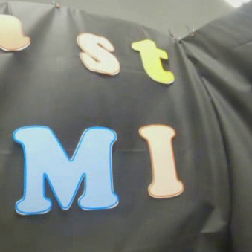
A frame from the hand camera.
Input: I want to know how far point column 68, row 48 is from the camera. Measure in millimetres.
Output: 938 millimetres
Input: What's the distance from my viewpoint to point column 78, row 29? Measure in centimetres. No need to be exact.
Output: 104 centimetres
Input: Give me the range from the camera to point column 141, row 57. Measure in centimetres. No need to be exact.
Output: 115 centimetres
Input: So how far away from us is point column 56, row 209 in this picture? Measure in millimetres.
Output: 689 millimetres
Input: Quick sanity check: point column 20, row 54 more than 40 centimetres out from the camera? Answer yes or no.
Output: yes
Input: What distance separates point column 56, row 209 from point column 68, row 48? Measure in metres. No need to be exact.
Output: 0.71 metres
